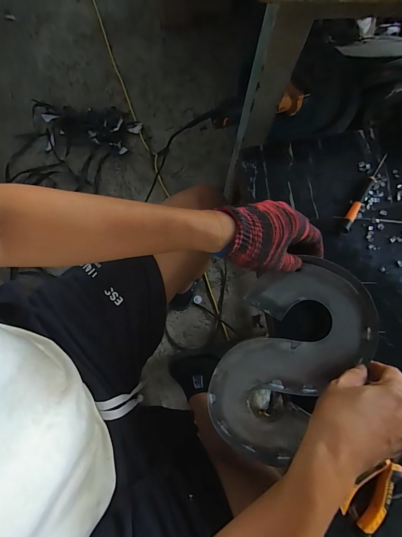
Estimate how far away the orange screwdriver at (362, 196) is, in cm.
43.8
